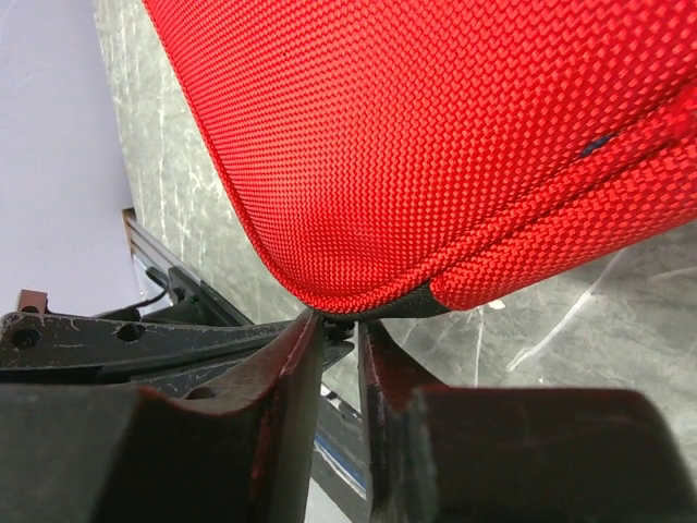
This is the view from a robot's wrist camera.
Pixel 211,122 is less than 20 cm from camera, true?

Yep.

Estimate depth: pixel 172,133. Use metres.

0.433 m.

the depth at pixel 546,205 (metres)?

0.076 m.

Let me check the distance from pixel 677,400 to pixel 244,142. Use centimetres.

16.7 cm.

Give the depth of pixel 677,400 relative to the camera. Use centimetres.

14.7 cm.

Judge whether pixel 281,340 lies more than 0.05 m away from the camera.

Yep.

